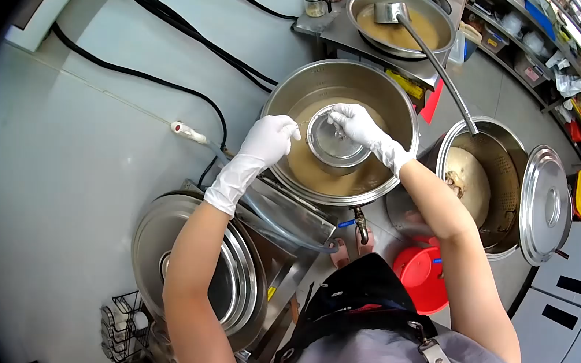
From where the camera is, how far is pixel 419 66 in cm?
57.4

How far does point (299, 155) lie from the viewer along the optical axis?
3.004 ft

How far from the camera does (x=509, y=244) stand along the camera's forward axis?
0.46 m

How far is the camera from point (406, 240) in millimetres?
1205

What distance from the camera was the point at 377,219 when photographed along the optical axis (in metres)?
1.26

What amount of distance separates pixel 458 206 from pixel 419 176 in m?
0.08

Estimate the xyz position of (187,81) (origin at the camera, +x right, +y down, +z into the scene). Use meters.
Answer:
(-0.284, -0.275, 0.526)

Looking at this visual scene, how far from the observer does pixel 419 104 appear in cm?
69.8

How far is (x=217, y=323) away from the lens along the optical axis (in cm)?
25.0

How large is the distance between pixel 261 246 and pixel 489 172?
92.0 centimetres

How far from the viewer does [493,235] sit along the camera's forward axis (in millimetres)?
566

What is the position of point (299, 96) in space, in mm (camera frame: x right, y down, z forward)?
(27, -287, 725)

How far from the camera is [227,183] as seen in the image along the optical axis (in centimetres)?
29.2

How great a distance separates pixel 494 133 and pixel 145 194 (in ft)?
3.76

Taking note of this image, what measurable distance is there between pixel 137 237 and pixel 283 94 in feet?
2.00

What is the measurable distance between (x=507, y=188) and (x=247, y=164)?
902 millimetres

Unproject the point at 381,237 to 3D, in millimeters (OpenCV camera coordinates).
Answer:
(548, 337, 1254)

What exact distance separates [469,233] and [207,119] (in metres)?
0.71
